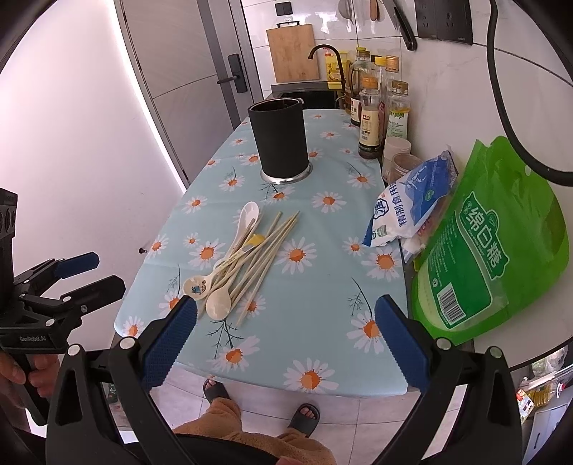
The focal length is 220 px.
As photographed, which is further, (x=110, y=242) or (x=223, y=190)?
(x=110, y=242)

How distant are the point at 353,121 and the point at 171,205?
5.639 ft

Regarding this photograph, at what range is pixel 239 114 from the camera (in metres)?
1.309

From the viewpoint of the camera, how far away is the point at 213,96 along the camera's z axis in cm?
121.4

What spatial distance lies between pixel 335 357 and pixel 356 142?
529 millimetres

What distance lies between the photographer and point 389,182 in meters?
0.366

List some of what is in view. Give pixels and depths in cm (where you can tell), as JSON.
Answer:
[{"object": "green bag", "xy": [491, 243]}, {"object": "blue-white bag", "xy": [412, 204], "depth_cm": 27.8}]

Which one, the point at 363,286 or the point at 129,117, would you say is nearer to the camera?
the point at 363,286

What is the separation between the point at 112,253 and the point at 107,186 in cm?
47.5

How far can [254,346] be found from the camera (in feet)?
0.834

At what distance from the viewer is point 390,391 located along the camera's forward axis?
0.188 metres

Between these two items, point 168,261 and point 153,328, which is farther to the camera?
point 168,261

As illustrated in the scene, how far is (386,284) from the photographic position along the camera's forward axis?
0.917 feet

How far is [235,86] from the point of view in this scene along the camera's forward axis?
1.145 m

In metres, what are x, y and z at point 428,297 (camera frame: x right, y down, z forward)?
(0.170, 0.072, 0.212)

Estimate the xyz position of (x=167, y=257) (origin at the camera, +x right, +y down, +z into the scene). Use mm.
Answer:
(-225, 39, 377)

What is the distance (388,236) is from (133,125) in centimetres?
178.6

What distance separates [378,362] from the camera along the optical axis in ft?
0.703
